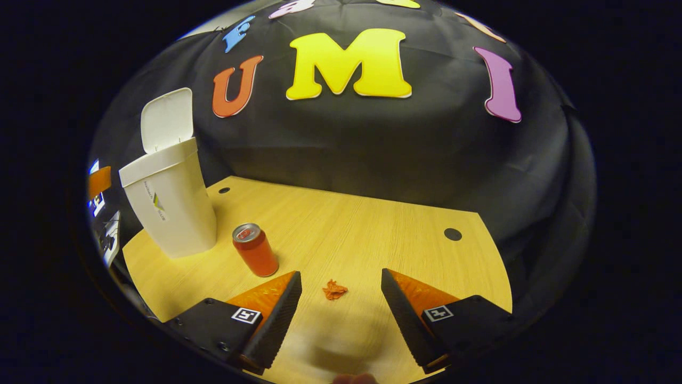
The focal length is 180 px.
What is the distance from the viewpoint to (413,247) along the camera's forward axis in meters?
0.362

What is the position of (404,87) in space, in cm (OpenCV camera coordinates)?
(16.5, -32.9, 33.2)

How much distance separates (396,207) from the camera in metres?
0.524

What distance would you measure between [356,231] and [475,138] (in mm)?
455

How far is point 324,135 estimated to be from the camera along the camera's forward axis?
1.570 feet

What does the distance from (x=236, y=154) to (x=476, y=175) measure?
91.1 cm

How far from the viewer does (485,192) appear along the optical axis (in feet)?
1.378

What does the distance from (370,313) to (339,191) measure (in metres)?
0.461

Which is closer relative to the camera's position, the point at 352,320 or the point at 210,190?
the point at 352,320

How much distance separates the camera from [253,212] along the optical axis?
1.588ft

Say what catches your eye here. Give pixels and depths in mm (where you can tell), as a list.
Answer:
- red pop can (256, 249): 242 mm
- wooden desk (373, 223): 450 mm
- small crumpled orange paper (334, 290): 256 mm
- bin (168, 205)
- lid (166, 120)

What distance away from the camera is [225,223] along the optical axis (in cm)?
42.2

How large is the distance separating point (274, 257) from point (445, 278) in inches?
13.88

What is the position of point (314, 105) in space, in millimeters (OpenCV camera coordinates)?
(-81, -307, 428)

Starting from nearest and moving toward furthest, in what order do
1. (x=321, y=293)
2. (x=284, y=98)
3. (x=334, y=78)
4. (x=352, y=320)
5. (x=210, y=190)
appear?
(x=352, y=320) < (x=321, y=293) < (x=334, y=78) < (x=284, y=98) < (x=210, y=190)

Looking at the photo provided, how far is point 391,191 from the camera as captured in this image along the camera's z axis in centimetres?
54.3

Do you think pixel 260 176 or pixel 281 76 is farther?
pixel 260 176

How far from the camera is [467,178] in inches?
16.68
